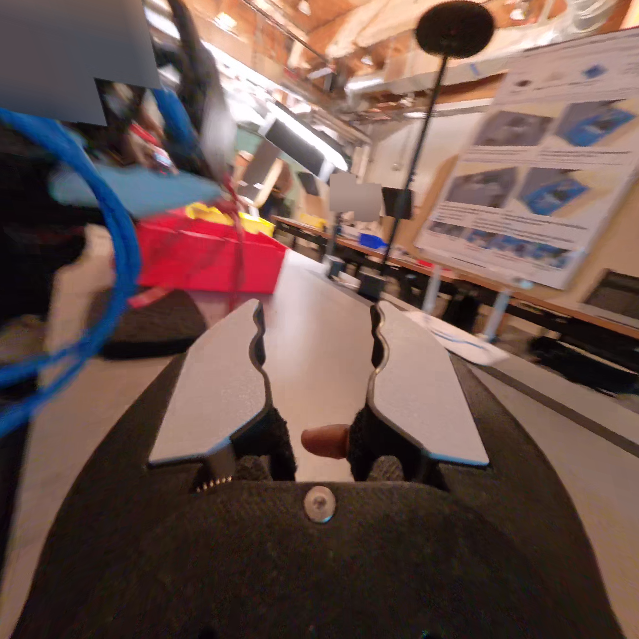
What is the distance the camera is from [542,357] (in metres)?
1.44

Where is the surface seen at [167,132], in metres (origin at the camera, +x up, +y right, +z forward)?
(0.105, -0.086, 0.151)

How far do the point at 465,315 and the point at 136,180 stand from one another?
2.29 metres

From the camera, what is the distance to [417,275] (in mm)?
2002

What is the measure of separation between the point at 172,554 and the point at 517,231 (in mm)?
616

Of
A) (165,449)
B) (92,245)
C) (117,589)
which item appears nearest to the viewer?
(117,589)

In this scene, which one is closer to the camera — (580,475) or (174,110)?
(174,110)

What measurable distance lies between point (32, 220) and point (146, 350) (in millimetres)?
164

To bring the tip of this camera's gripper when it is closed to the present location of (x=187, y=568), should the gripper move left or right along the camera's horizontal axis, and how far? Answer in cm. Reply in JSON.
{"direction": "left", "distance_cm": 2.0}

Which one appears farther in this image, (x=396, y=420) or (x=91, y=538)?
(x=396, y=420)

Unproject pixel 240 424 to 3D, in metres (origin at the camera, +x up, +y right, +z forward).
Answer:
(-0.027, -0.020, 0.068)

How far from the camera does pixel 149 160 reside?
18.9 cm

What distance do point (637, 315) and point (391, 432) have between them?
8.470ft

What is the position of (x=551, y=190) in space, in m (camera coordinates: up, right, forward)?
(0.222, 0.400, 0.462)

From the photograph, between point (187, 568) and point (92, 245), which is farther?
point (92, 245)

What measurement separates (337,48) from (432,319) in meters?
5.00

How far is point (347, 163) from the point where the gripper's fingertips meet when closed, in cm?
94.3

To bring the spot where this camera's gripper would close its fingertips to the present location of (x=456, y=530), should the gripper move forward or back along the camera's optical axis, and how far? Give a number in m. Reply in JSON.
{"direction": "back", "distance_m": 0.098}

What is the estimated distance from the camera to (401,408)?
2.87 inches

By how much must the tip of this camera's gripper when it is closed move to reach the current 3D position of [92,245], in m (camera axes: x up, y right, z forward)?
(0.154, -0.498, 0.444)

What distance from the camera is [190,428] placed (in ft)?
0.22

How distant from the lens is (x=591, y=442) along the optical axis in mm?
347

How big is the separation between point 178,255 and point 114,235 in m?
0.34

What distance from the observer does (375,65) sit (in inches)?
166.51

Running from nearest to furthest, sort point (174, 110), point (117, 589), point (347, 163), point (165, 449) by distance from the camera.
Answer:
1. point (117, 589)
2. point (165, 449)
3. point (174, 110)
4. point (347, 163)

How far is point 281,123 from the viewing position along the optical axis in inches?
33.94

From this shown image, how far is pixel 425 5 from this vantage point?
2846 mm
